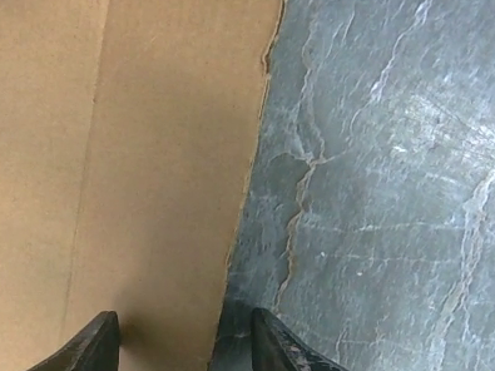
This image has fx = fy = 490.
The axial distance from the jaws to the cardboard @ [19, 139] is 53 millimetres.
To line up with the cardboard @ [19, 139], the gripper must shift left.
